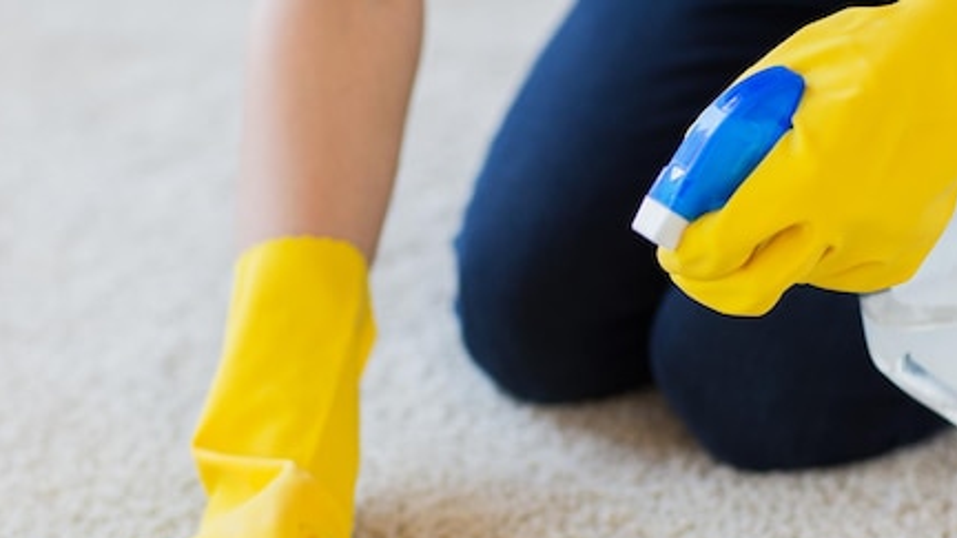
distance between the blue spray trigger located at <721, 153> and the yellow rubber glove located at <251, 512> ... 32.6 cm.
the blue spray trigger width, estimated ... 3.3 cm.
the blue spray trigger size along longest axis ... 9.6 cm.
